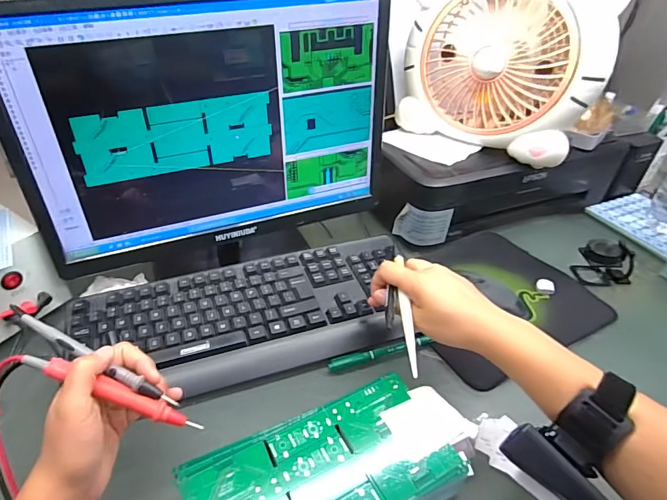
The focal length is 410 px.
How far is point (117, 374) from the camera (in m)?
0.324
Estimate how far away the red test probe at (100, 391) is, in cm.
31.4
